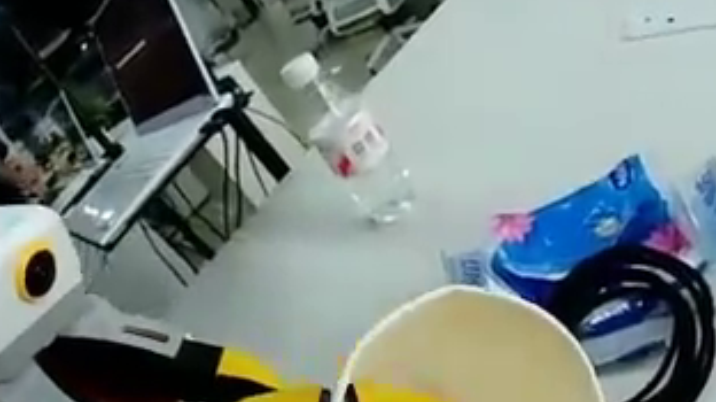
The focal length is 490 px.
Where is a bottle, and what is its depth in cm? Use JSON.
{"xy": [343, 134], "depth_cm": 41.1}
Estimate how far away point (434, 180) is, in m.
0.467
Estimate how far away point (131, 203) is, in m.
0.542
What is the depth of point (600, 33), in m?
0.485
